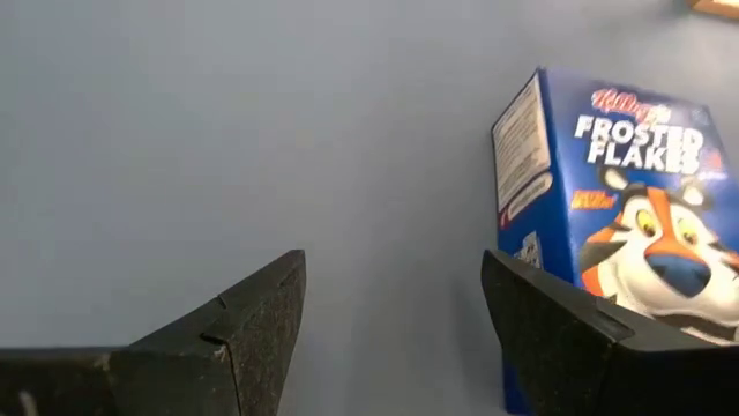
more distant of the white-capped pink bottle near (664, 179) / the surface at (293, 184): Not found.
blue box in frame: Yes.
